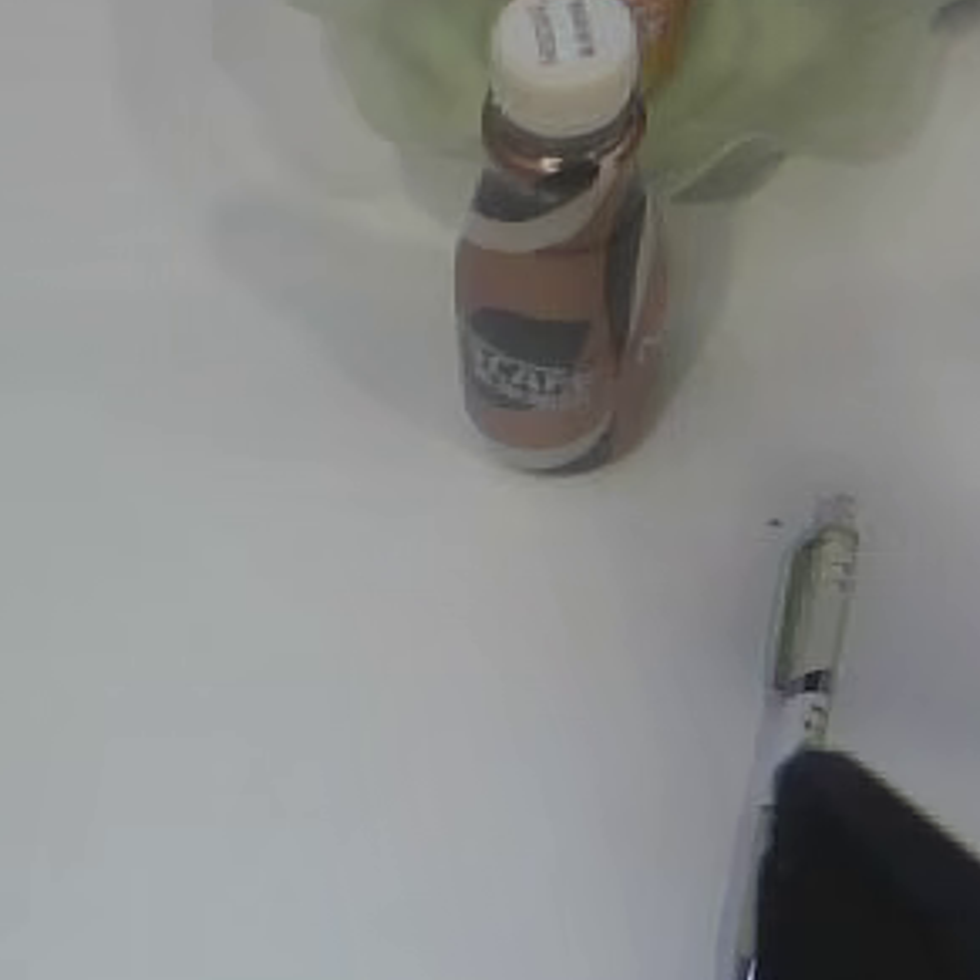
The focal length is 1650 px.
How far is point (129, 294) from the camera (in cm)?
53.6
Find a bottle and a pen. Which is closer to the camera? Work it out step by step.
Bottle: at (564, 237), depth: about 39.2 cm
Pen: at (816, 574), depth: about 45.5 cm
Compare the depths: 39.2 < 45.5
Closer to the camera: bottle
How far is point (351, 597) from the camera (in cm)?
47.6
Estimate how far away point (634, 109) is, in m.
0.371
